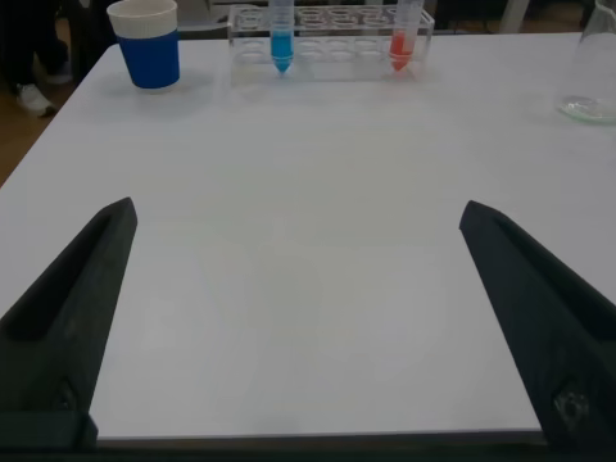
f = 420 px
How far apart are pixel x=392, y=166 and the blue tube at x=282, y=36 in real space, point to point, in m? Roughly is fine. About 0.22 m
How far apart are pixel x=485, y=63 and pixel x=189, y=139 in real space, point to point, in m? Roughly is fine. About 0.42 m
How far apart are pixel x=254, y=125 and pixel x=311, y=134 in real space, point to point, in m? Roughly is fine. About 0.06 m
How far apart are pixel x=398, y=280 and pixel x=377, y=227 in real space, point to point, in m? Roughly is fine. About 0.05 m
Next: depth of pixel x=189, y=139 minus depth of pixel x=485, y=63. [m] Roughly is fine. About -0.17 m
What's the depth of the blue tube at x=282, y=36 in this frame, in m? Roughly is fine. About 0.48 m
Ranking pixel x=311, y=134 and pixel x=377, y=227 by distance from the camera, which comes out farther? Pixel x=311, y=134
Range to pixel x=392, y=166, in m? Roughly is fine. About 0.40 m
